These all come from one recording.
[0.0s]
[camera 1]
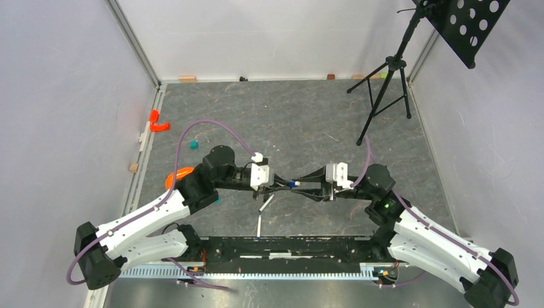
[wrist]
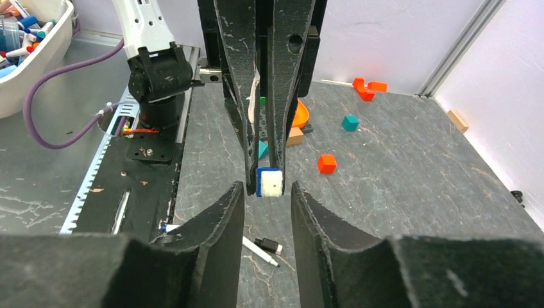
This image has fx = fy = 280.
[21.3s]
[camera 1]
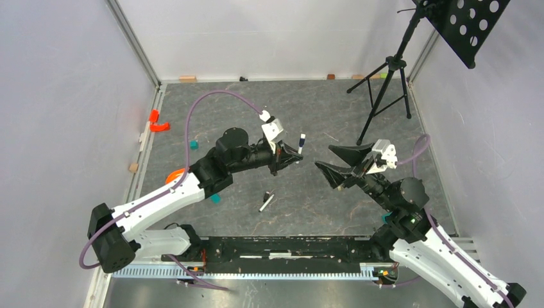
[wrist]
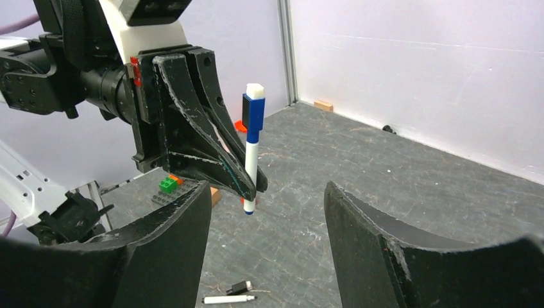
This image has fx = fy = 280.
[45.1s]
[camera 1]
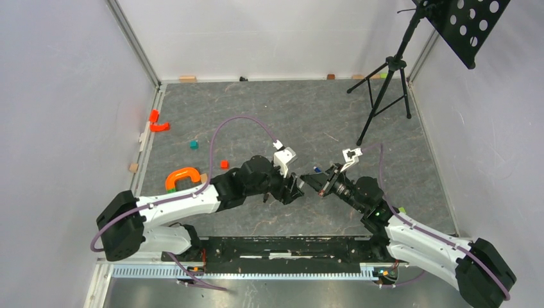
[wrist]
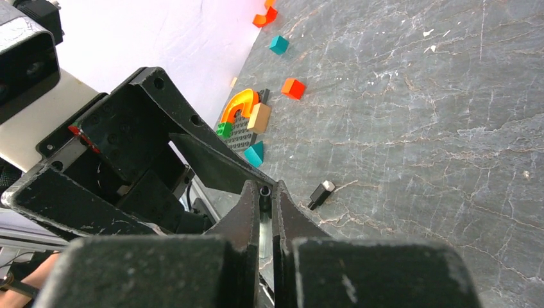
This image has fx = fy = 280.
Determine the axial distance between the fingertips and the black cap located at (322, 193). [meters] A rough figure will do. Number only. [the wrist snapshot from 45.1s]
0.09

